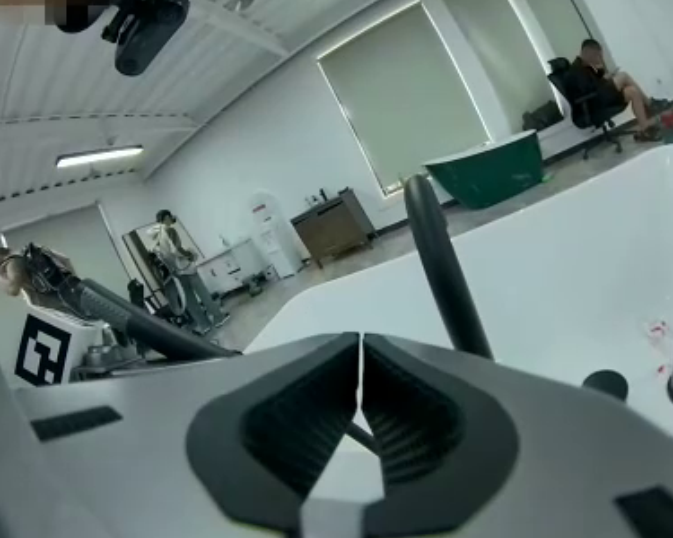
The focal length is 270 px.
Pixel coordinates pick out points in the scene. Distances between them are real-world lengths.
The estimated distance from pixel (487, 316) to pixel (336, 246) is 8.6 feet.
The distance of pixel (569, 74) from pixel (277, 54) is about 11.2 feet.
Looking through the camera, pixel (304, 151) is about 10.9 feet away.
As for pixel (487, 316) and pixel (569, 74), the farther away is pixel (569, 74).
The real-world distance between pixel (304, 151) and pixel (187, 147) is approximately 7.0 feet.
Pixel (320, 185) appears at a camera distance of 11.4 feet.
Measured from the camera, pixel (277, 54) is 8.5 feet away.
